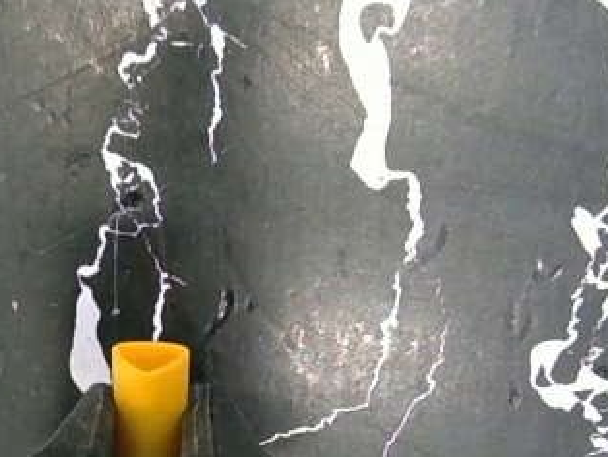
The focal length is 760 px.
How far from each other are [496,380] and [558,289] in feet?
0.075

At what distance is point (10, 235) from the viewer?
0.486 ft

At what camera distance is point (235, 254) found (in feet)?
0.510

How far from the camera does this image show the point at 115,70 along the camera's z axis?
14.6cm

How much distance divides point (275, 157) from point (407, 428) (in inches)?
2.60

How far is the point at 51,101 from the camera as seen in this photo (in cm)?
14.5

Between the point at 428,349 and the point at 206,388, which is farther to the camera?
the point at 428,349

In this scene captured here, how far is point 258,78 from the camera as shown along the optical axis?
0.150m

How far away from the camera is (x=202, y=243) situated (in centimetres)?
15.4

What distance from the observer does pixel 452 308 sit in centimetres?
16.4

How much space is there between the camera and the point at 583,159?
16.2 centimetres

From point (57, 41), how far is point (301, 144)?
50mm

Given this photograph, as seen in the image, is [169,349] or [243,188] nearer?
[169,349]

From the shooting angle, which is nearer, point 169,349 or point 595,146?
point 169,349

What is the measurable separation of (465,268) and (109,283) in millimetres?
73

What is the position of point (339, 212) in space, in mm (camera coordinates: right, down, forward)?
(7, -3, 157)

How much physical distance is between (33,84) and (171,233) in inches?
1.53

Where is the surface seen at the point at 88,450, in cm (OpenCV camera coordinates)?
(-2.9, 3.0, 9.8)

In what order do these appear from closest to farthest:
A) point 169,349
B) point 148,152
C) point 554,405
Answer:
1. point 169,349
2. point 148,152
3. point 554,405

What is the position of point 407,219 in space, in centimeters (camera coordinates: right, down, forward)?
(2.0, -0.1, 15.9)

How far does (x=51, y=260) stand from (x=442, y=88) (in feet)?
0.276

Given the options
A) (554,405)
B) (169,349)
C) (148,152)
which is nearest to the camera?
(169,349)

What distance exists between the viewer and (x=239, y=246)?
15.5 centimetres
